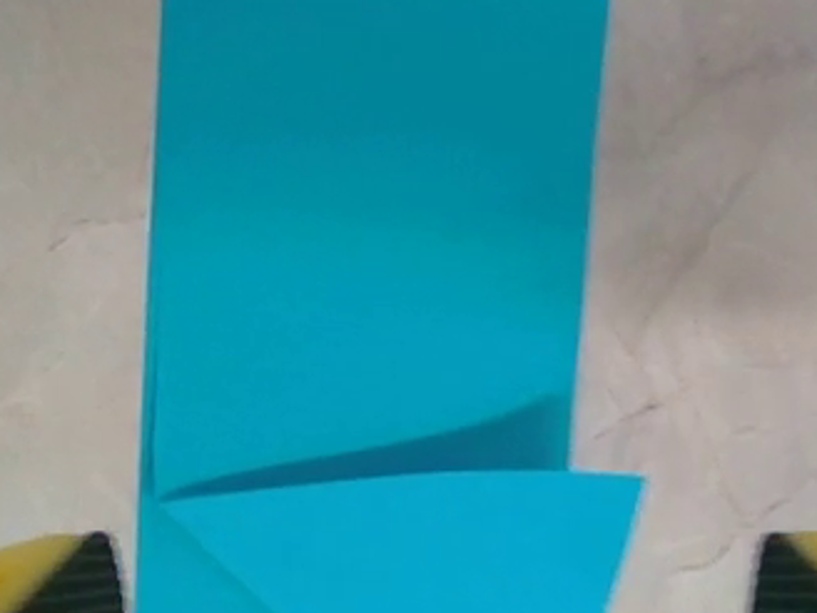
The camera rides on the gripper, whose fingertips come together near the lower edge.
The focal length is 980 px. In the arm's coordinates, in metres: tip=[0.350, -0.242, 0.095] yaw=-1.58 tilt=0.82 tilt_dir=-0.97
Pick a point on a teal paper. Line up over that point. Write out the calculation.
Teal paper: pixel (377, 559)
Spot straight below the gripper: (106, 440)
Offset right in the picture ≈ 0.052 m
Offset up in the picture ≈ -0.031 m
Picture right, in the arm's axes = (cos(yaw), sin(yaw)) = (cos(-1.58), sin(-1.58)) = (-0.009, -1.000)
Picture up, in the arm's axes = (-sin(yaw), cos(yaw)) = (1.000, -0.009)
Move = offset right × picture right + offset up × picture up = 0.052 × (-0.009, -1.000) + (-0.031) × (1.000, -0.009) = (-0.031, -0.052) m
Goal = tip + move = (0.350, -0.242) + (-0.031, -0.052) = (0.319, -0.294) m
Length of the move = √((-0.031)² + (-0.052)²) = 0.061 m
Lined up before moving (within 0.02 m)? 0.061 ≥ 0.02, so no
